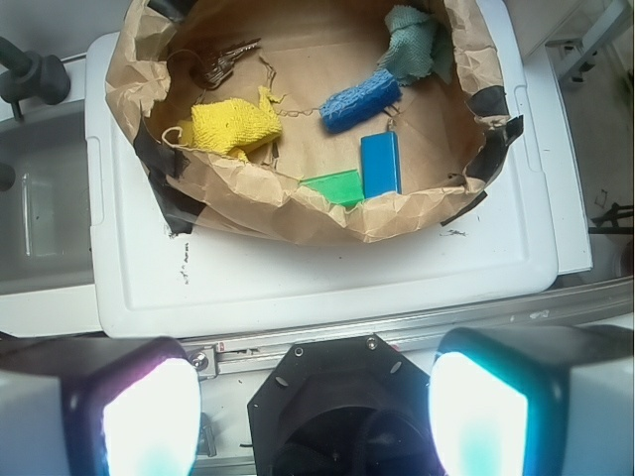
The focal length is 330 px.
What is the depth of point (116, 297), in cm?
27.5
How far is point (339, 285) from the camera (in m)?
0.276
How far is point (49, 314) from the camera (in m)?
0.291
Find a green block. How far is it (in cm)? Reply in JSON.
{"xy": [340, 187], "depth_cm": 27.7}
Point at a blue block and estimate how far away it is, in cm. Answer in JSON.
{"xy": [380, 148], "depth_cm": 27.3}
